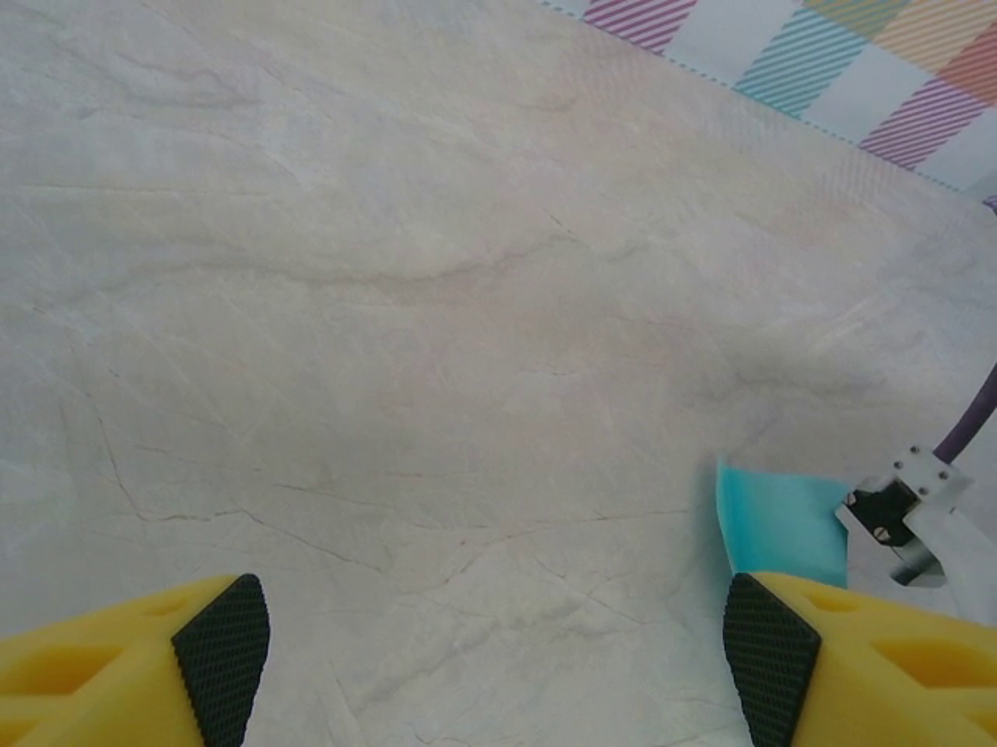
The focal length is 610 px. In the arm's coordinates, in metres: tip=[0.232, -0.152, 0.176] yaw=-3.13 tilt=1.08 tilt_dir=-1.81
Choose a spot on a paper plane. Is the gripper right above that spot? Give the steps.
Paper plane: pixel (779, 522)
Going straight down, the gripper lands at: (304, 695)
Offset right in the picture: about 0.208 m
Offset up in the picture: about 0.077 m
Picture right, in the arm's axes = (cos(yaw), sin(yaw)) = (cos(-3.13), sin(-3.13)) = (-1.000, -0.012)
Picture up, in the arm's axes = (-sin(yaw), cos(yaw)) = (0.012, -1.000)
Move = offset right * picture right + offset up * picture up = 0.208 * (-1.000, -0.012) + 0.077 * (0.012, -1.000) = (-0.207, -0.079) m
Goal = tip + move = (0.232, -0.152) + (-0.207, -0.079) = (0.025, -0.231) m
Distance to move = sqrt((-0.207)^2 + (-0.079)^2) = 0.222 m
Lined up (within 0.02 m)? 0.222 >= 0.02, so no
